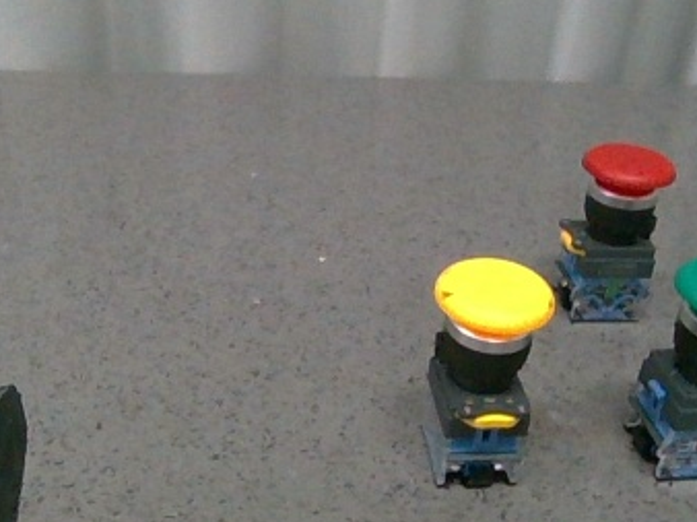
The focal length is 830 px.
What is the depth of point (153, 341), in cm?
36.7
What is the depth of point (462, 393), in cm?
27.9
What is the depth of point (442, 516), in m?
0.283
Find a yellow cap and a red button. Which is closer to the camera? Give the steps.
Yellow cap: pixel (493, 298), depth ≈ 26.6 cm
Red button: pixel (627, 170), depth ≈ 34.7 cm
Depths: 26.6 < 34.7
Answer: yellow cap
